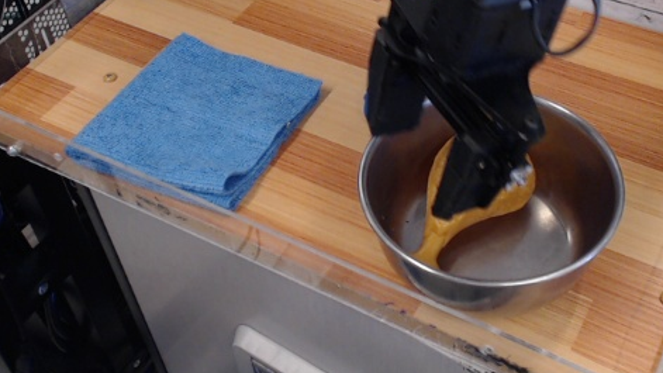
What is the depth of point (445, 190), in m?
0.347
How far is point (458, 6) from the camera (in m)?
0.317
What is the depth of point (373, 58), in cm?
37.3
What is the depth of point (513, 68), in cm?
33.7
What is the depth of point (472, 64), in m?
0.327
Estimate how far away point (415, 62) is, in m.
0.362
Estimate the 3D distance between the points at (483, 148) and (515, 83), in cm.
3.0
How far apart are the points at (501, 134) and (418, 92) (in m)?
0.074
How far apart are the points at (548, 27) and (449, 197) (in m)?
0.078
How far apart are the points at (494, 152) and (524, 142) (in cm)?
1.4
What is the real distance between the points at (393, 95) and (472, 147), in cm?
6.8
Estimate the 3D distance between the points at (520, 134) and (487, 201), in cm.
6.0
